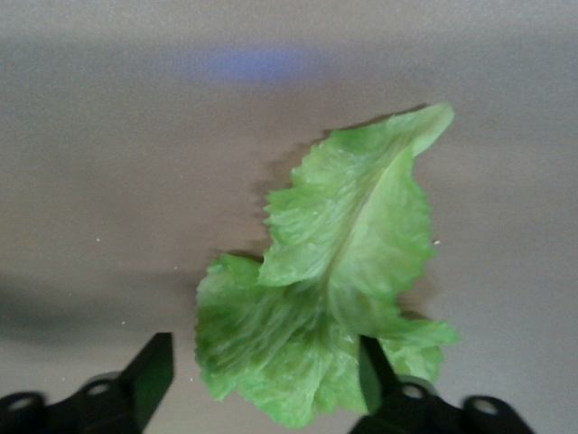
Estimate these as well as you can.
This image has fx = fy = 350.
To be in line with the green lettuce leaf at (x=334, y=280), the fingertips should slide 1 in right.
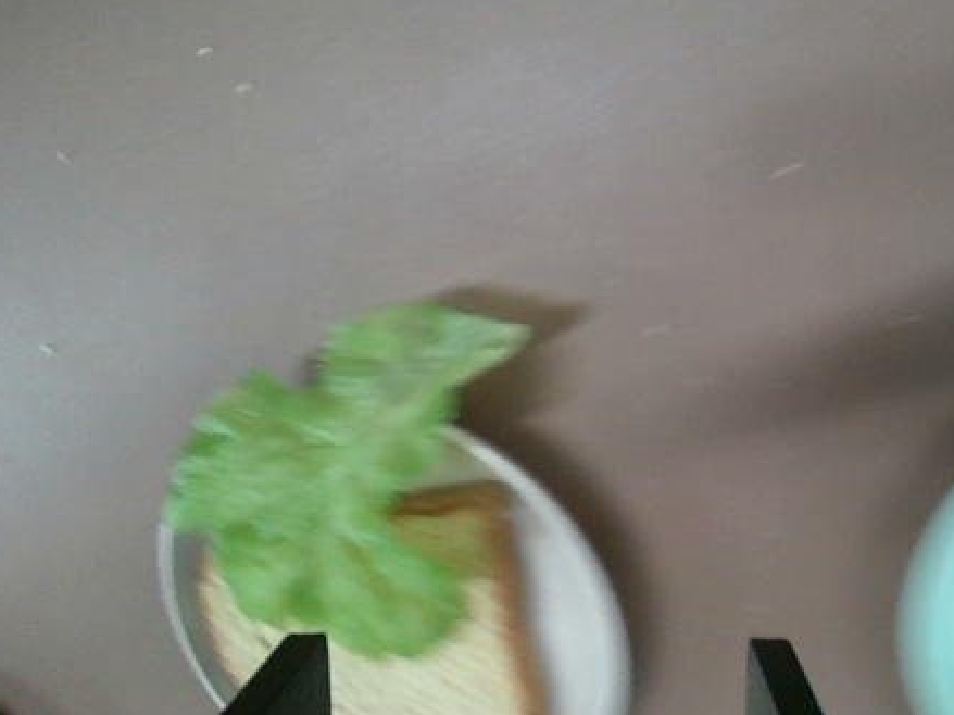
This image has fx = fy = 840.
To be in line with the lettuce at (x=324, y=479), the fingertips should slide 3 in left.
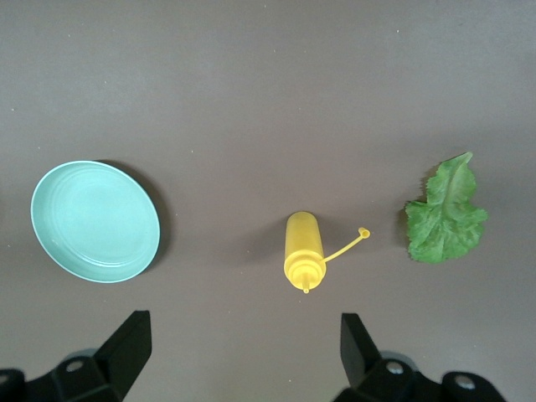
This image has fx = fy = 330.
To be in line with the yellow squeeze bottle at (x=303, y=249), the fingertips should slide 2 in right.
